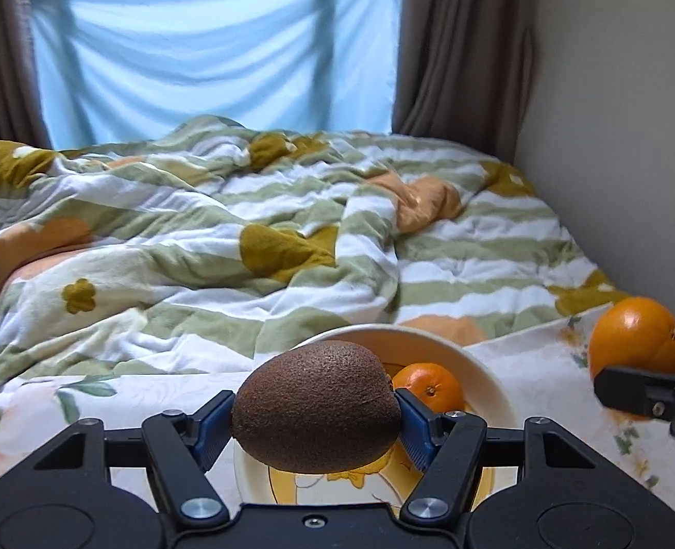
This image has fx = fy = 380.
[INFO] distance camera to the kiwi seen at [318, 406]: 114 millimeters
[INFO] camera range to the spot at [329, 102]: 1322 millimeters
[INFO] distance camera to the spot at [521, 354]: 335 millimeters
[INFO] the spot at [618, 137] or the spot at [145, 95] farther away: The spot at [145, 95]
